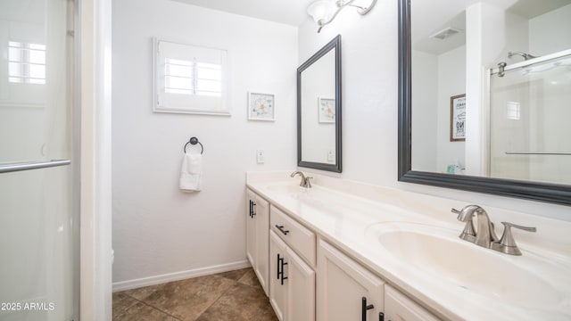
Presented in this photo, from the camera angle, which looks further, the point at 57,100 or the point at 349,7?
the point at 349,7

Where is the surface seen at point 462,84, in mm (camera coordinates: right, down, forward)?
(702, -303, 885)

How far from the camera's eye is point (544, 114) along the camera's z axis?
2.20ft

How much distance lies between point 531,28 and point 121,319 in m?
2.45

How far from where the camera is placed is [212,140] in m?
1.96

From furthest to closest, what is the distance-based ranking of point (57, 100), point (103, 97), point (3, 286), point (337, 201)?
point (337, 201), point (103, 97), point (57, 100), point (3, 286)

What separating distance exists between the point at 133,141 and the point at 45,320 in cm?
127

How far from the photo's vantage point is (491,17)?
0.80 m

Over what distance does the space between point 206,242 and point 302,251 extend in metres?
1.30

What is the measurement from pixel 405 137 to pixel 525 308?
0.80 m

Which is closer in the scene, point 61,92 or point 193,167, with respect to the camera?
point 61,92

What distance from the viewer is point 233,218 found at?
2.04 m

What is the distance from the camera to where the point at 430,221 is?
0.95m

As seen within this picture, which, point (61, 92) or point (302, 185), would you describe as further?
point (302, 185)

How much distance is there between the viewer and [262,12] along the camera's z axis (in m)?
1.99

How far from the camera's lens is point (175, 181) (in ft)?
6.16

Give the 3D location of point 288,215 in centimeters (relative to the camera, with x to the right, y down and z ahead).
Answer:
(2, 28, 114)

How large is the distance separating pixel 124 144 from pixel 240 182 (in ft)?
3.13

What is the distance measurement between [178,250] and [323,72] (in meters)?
1.90

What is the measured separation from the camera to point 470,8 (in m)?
0.86

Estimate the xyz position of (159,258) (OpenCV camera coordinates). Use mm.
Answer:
(-1043, 807, 1844)

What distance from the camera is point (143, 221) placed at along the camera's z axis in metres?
1.80

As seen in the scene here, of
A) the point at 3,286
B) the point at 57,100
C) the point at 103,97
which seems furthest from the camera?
the point at 103,97
